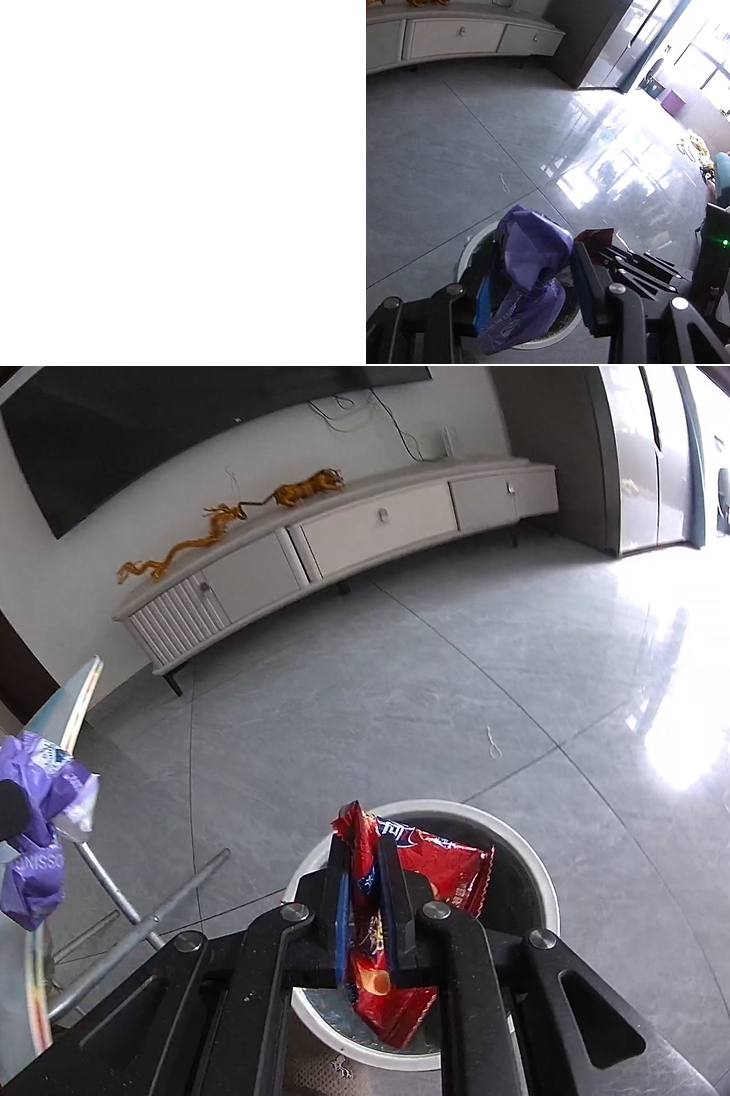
Tell me the distance from the viewpoint to the crumpled purple plastic bag located at x=532, y=264. A rough figure will do. roughly 10 centimetres
I want to know how far the round white-rimmed trash bin located at x=468, y=253 is from the camera. A rough figure will do. roughly 33 centimetres
Estimate the distance that separates the crumpled purple plastic bag located at x=532, y=264 and point x=465, y=348. A rough figure will do. roughly 53 centimetres
Next: point x=519, y=90 or point x=607, y=106, which is closer to the camera? point x=519, y=90
Checking: how far is point x=378, y=69 from my camera right now? A rough figure will do. roughly 69 centimetres
i need the depth for point x=465, y=348
A rough figure will do. roughly 41 centimetres
How far apart are point x=378, y=69 and point x=612, y=196 in real space, point to point? A rough figure will do. roughly 132 centimetres
Pick the nearer of point x=611, y=78 and point x=612, y=196. point x=612, y=196
